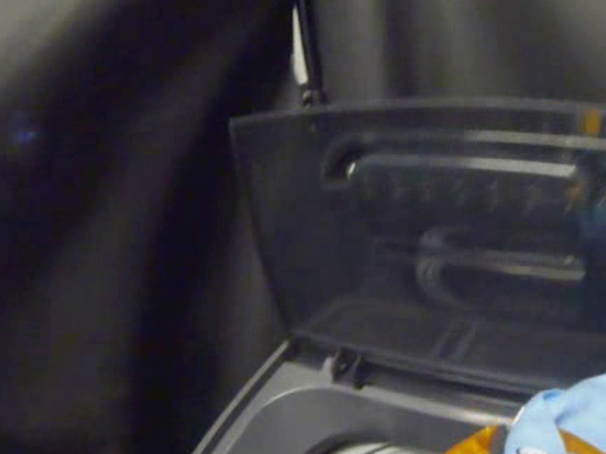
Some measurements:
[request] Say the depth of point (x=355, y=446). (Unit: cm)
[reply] Around 34.0 centimeters.
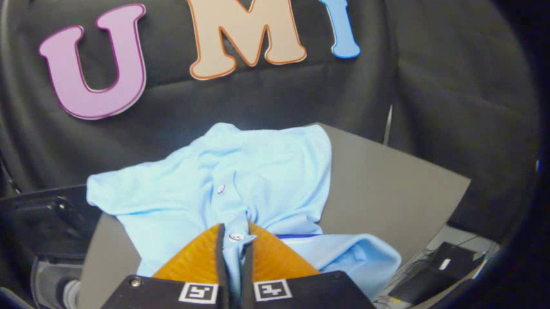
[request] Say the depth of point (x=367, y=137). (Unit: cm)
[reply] Around 82.4 centimeters.
